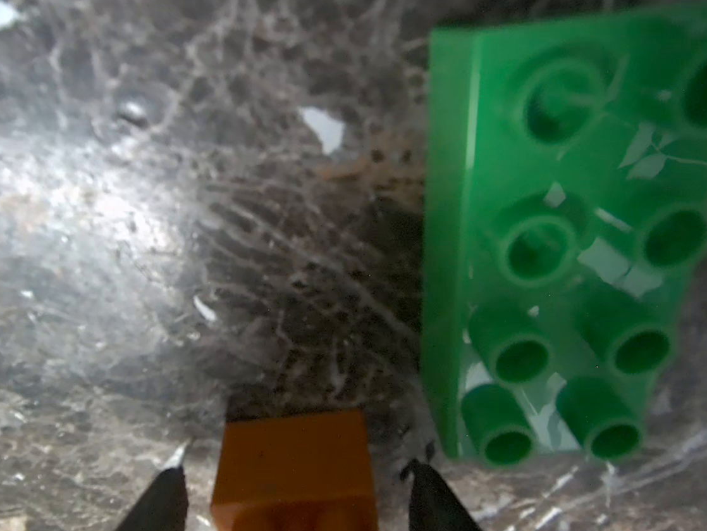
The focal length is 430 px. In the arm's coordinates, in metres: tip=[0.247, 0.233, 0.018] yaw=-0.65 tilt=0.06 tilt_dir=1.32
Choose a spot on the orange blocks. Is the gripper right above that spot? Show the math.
Orange blocks: at (293, 468)
Spot straight below the gripper: (293, 489)
Offset right in the image ≈ 0.000 m
Offset up in the image ≈ 0.013 m
Image right, in the arm's axes = (cos(yaw), sin(yaw)) = (cos(-0.65), sin(-0.65)) = (0.796, -0.605)
Image up, in the arm's axes = (-sin(yaw), cos(yaw)) = (0.605, 0.796)
Move = offset right × image right + offset up × image up = 0.000 × (0.796, -0.605) + 0.013 × (0.605, 0.796) = (0.008, 0.010) m
Goal = tip + move = (0.247, 0.233) + (0.008, 0.010) = (0.255, 0.243) m
Distance to move = √(0.008² + 0.010²) = 0.013 m
Lined up (within 0.02 m)? 0.013 < 0.02, so yes
